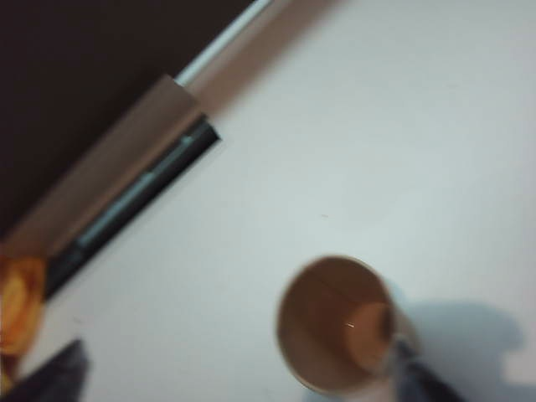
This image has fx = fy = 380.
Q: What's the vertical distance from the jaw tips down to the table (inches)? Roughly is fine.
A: 9
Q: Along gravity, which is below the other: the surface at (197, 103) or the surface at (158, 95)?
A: surface at (197, 103)
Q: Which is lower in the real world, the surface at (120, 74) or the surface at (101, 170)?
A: surface at (101, 170)
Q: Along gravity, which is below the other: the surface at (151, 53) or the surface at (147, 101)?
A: surface at (147, 101)
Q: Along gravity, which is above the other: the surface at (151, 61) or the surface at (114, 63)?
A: surface at (114, 63)
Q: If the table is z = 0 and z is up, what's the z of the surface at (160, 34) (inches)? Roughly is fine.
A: 3
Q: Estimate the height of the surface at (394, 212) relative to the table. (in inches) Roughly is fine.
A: 0
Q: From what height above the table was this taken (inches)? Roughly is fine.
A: 12
